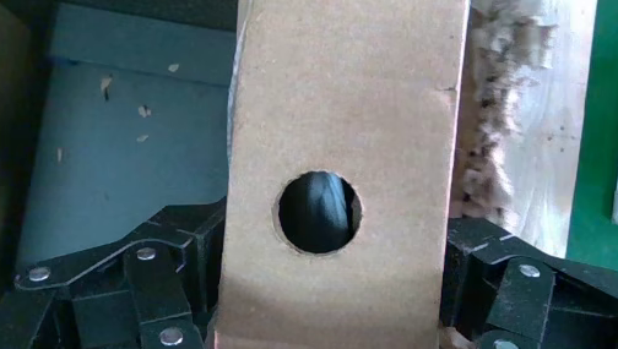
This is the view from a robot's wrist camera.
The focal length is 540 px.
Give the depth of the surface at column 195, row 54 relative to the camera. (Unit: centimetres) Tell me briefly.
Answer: Roughly 36.4 centimetres from the viewpoint.
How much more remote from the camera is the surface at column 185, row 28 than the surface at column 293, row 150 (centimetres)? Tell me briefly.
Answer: Just about 24.3 centimetres.
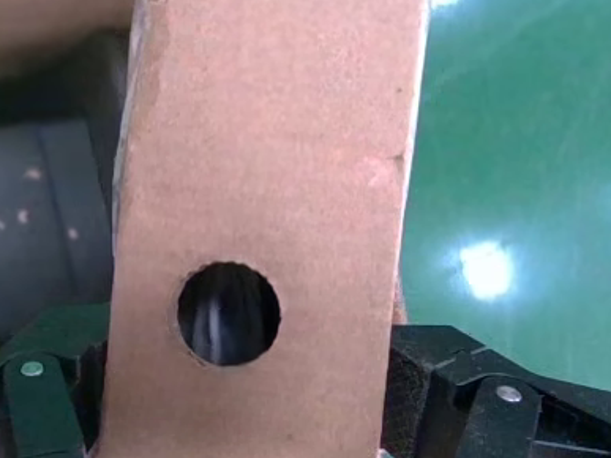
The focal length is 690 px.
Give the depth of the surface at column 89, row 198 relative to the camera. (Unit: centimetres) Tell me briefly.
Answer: Roughly 53.7 centimetres from the viewpoint.
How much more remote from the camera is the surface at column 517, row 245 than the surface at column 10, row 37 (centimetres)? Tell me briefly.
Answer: Just about 32.2 centimetres.
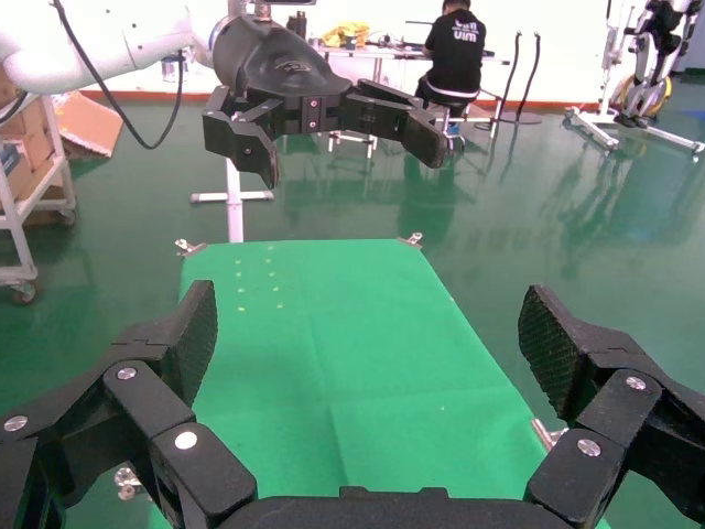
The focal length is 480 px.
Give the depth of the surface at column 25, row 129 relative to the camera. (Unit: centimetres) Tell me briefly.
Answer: Roughly 191.1 centimetres from the viewpoint.
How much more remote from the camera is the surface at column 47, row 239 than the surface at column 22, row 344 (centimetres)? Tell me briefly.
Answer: Just about 58.8 centimetres.
